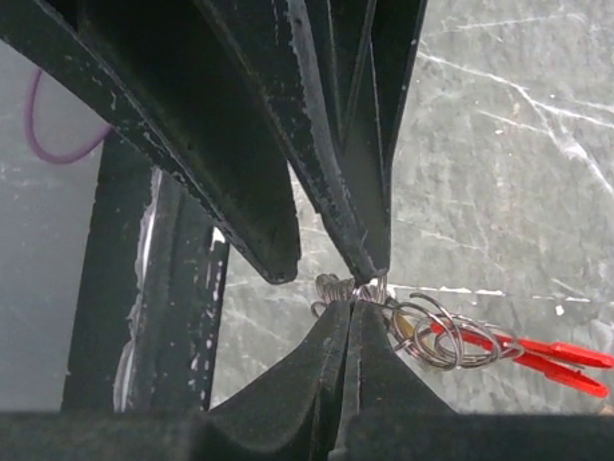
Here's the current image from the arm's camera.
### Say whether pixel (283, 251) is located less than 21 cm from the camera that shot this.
yes

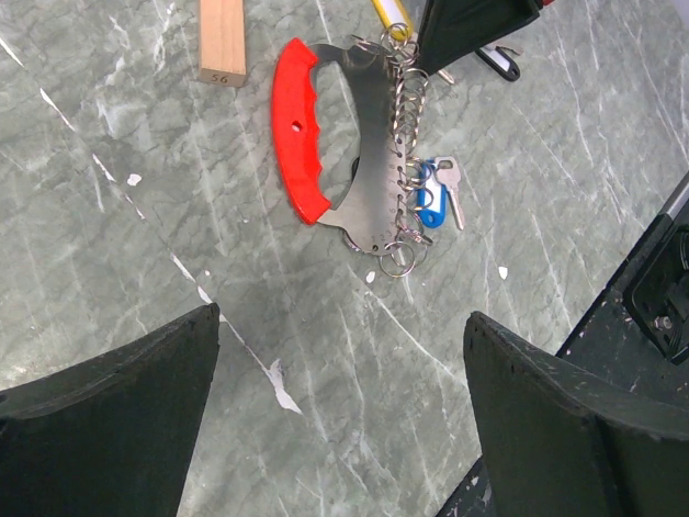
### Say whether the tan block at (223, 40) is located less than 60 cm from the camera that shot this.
yes

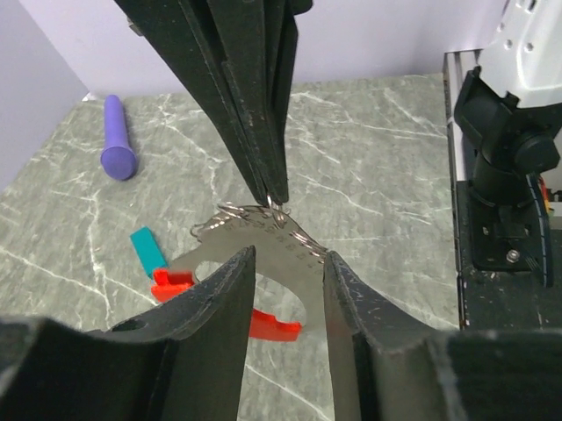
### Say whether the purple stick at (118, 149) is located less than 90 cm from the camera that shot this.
yes

